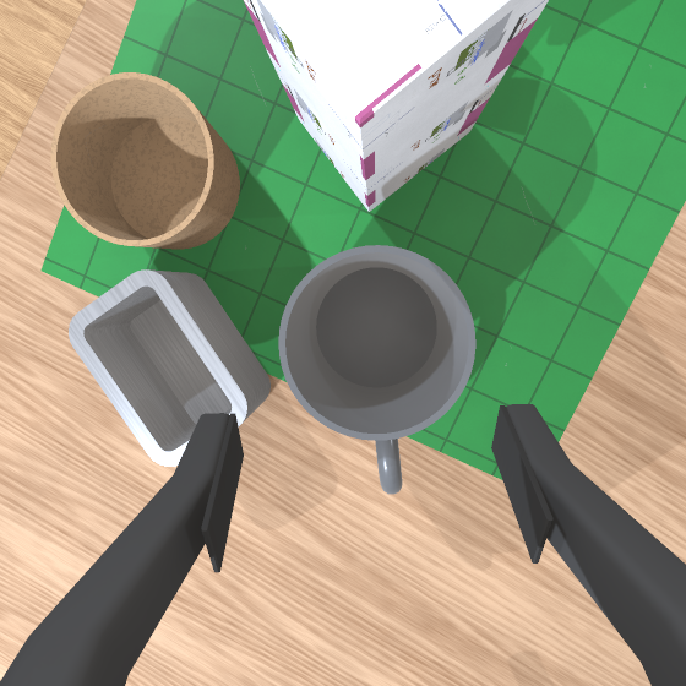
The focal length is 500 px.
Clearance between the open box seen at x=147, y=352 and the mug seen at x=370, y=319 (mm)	30mm
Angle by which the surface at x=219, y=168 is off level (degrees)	88 degrees
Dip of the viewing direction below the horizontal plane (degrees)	82 degrees
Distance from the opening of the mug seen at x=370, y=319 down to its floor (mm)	80mm
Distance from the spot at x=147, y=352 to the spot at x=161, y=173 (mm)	99mm
